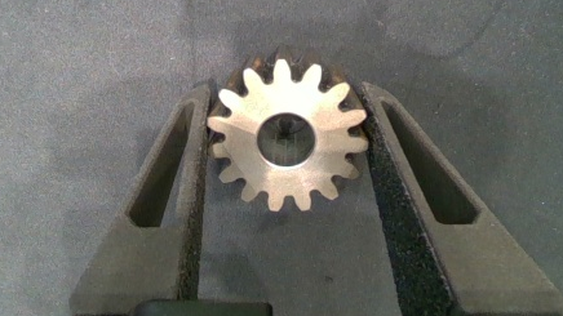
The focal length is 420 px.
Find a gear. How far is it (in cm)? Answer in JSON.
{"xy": [292, 141], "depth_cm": 11.9}
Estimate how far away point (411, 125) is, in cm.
10.0
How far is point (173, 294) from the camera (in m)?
0.064
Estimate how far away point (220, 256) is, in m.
0.152
